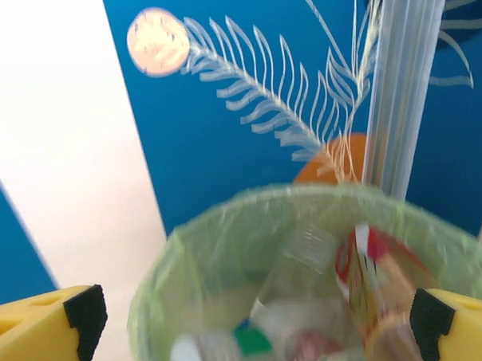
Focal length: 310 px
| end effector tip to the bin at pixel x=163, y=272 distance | 7 inches |
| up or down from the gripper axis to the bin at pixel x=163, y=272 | down |
